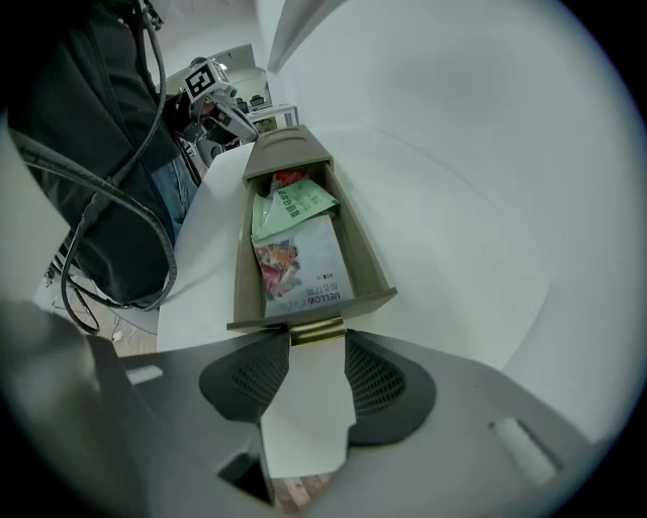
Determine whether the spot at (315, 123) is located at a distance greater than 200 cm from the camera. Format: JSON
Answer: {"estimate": false}
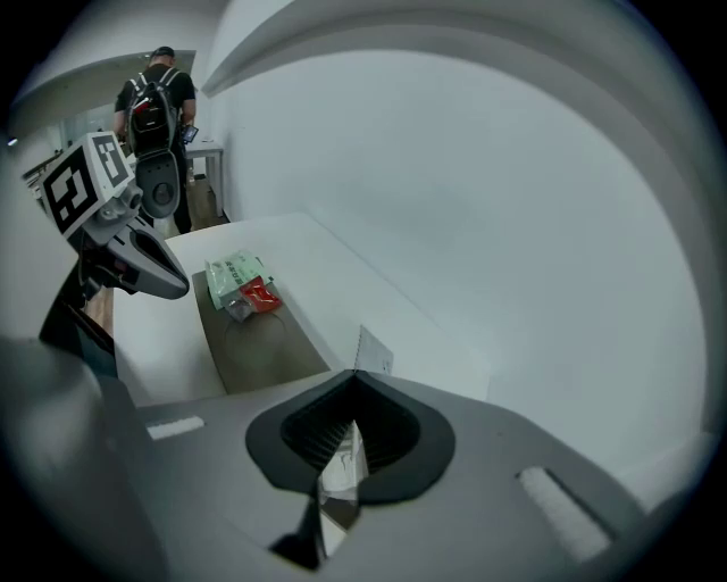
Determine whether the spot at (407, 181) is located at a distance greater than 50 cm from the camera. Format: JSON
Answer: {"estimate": false}
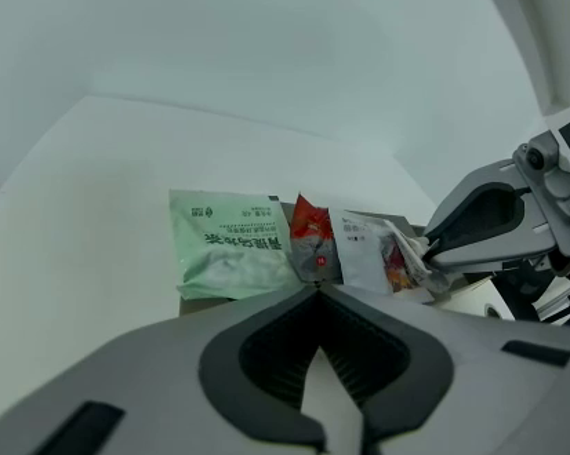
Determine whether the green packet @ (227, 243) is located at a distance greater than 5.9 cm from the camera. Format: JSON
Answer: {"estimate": true}
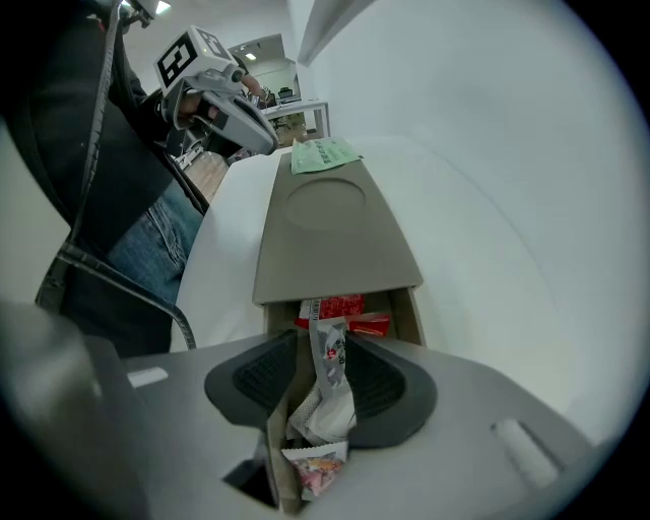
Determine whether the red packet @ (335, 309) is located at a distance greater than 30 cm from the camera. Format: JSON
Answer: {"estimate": false}
